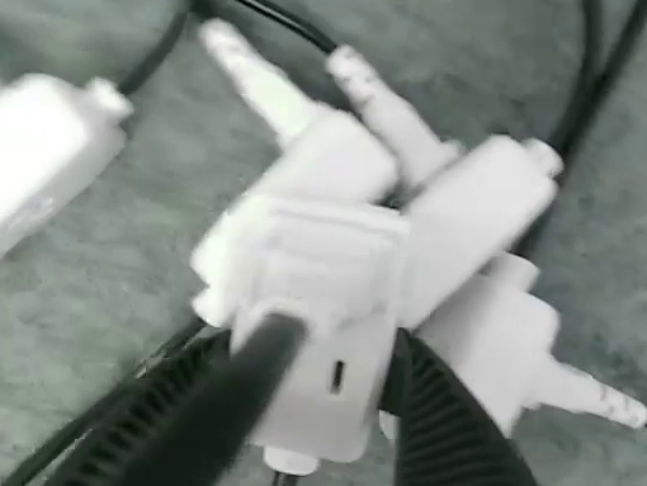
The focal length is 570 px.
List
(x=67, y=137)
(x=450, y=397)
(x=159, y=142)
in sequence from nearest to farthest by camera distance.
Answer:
(x=450, y=397) < (x=67, y=137) < (x=159, y=142)

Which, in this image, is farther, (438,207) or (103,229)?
(103,229)

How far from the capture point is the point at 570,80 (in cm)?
15.4

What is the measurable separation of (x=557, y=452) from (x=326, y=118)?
118mm

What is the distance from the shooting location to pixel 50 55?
0.15 m

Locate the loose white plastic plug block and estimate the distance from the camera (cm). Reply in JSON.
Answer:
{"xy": [12, 180], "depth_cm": 12.6}

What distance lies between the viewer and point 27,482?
6.42 inches

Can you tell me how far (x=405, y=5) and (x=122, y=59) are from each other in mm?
75

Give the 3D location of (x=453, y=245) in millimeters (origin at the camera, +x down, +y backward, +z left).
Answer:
(1, -129, -29)

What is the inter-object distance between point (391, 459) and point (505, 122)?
10.1 cm

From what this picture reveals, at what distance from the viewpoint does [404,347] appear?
0.387 feet

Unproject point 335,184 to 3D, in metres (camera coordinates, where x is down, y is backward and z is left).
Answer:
(-0.013, -0.128, -0.003)

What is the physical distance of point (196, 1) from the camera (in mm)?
146

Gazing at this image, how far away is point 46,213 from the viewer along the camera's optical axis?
0.487 feet

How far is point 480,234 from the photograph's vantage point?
12.9cm

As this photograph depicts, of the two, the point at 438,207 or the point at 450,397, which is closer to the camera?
the point at 450,397

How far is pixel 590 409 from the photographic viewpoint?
5.75 inches

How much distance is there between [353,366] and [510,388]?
0.05 m
